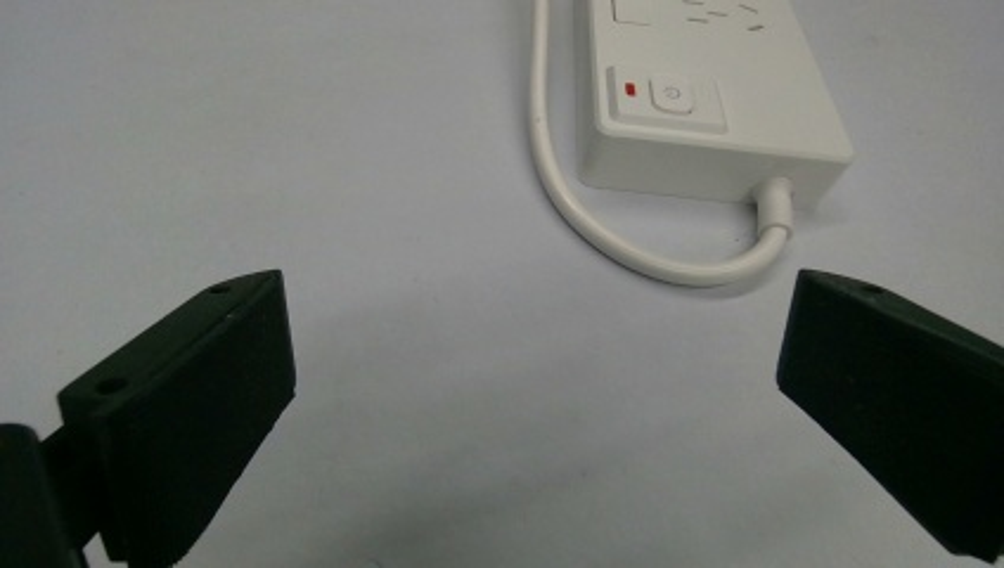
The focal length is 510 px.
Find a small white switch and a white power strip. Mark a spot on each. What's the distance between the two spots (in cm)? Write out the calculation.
Small white switch: at (671, 88), depth ~ 17.2 cm
White power strip: at (709, 121), depth ~ 16.5 cm
Offset in the image plane ~ 1.7 cm
Depth offset = 17.2 - 16.5 = 0.7 cm
Distance = sqrt(offset in the image plane**2 + depth offset**2) = sqrt(1.7**2 + 0.7**2) = 1.8 cm
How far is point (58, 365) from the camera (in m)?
0.132
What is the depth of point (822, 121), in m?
0.173
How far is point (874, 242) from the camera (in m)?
0.180
